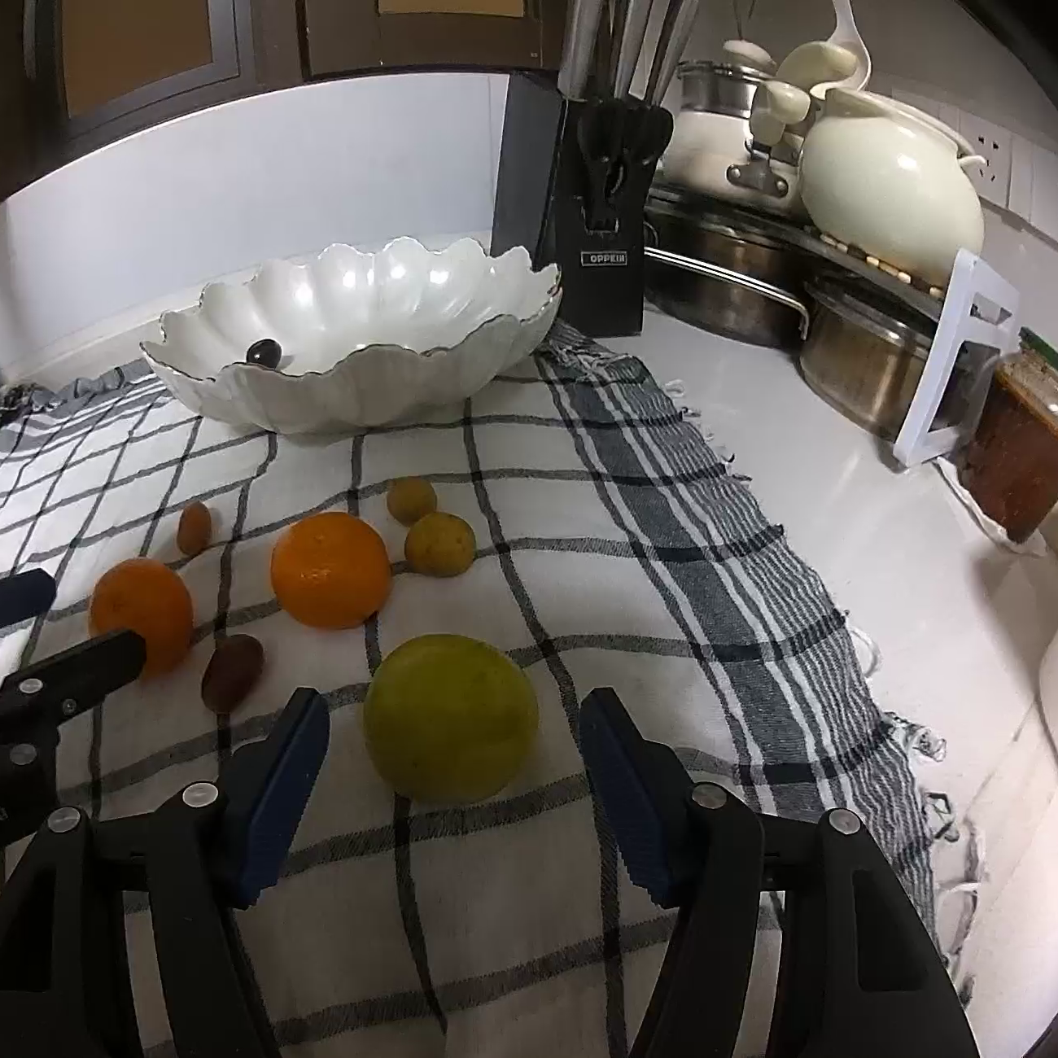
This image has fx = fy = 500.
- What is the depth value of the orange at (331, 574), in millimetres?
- 171 millimetres
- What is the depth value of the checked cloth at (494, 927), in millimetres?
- 113 millimetres
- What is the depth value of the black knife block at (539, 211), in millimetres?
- 311 millimetres
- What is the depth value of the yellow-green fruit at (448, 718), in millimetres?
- 119 millimetres
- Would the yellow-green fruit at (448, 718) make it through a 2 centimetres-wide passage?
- No
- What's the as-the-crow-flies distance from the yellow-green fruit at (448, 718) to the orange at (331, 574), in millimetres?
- 74 millimetres
